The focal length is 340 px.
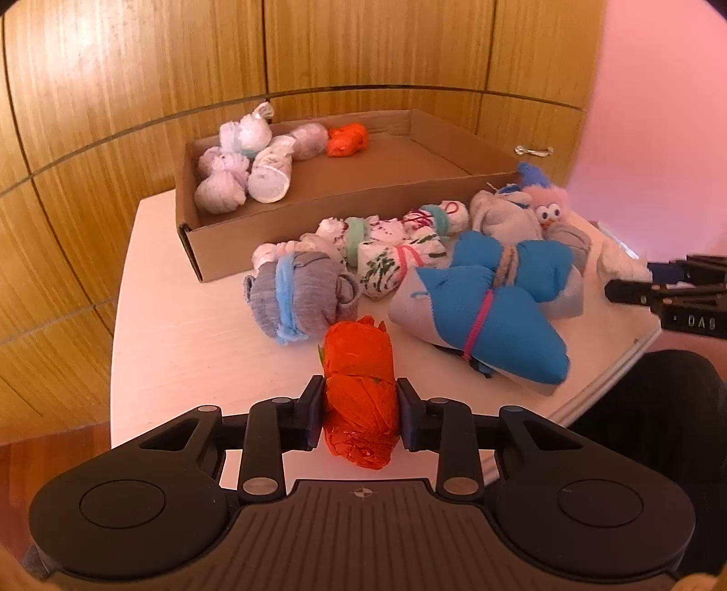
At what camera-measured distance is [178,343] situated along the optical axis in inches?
7.60

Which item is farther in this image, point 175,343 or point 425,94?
point 425,94

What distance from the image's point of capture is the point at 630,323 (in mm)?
223

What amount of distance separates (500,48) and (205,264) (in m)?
0.507

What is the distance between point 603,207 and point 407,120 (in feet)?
1.655

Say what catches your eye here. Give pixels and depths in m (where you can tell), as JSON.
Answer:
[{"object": "pale desk", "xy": [182, 328], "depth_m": 0.201}, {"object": "small orange roll", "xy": [348, 140], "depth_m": 0.371}, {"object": "cardboard box", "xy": [265, 226], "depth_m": 0.220}, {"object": "light blue band", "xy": [286, 294]}, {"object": "pink band", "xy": [482, 318]}, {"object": "orange sock roll", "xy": [359, 391], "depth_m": 0.119}]

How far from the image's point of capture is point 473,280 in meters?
0.179

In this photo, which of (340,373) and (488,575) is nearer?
(488,575)

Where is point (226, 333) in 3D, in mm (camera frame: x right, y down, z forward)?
(-88, 18, 200)

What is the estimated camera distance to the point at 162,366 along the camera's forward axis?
181 mm

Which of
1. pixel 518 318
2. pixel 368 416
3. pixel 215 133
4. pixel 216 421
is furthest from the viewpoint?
pixel 215 133

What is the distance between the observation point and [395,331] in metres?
0.213

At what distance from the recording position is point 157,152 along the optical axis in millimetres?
332

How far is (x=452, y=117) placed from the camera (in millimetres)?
443

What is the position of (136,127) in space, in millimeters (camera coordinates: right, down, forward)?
(-282, -219, 300)

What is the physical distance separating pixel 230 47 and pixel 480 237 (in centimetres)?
35.7

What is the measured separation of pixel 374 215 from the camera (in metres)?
0.244

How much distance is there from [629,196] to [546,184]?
505mm
